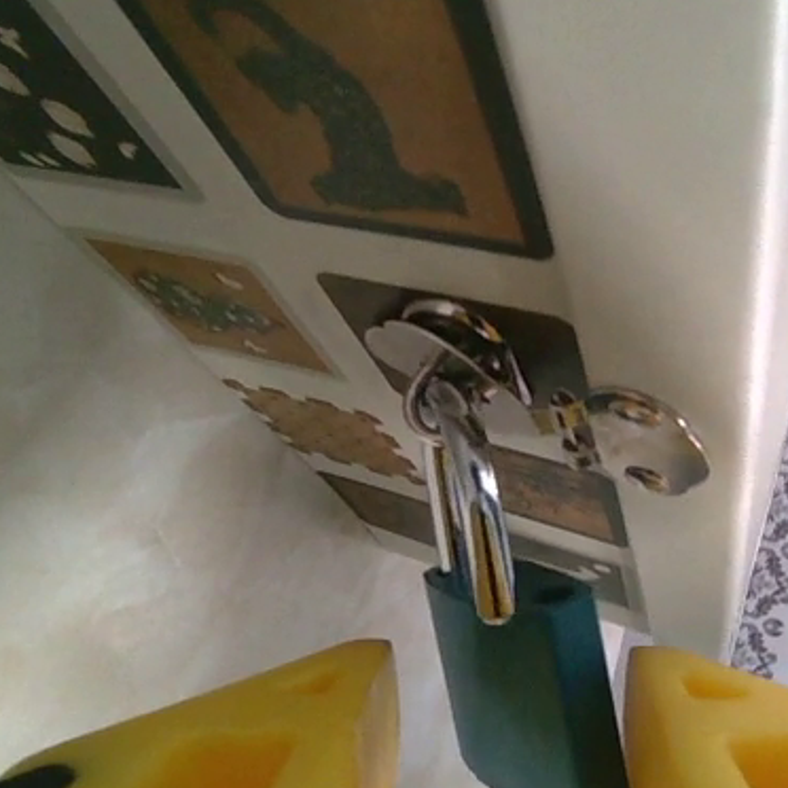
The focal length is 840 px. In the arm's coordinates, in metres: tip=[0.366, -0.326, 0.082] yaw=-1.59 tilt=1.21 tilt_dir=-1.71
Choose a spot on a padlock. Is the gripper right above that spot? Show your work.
Padlock: pixel (520, 683)
Where the gripper would land: (512, 685)
Offset right in the picture ≈ -0.003 m
Offset up in the picture ≈ 0.006 m
Picture right, in the arm's axes = (cos(yaw), sin(yaw)) = (cos(-1.59), sin(-1.59)) = (-0.019, -1.000)
Picture up, in the arm's axes = (-sin(yaw), cos(yaw)) = (1.000, -0.019)
Move = offset right × picture right + offset up × picture up = -0.003 × (-0.019, -1.000) + 0.006 × (1.000, -0.019) = (0.006, 0.003) m
Goal = tip + move = (0.366, -0.326) + (0.006, 0.003) = (0.372, -0.323) m
Length of the move = √(0.006² + 0.003²) = 0.007 m
Lined up (within 0.02 m)? 0.007 < 0.02, so yes
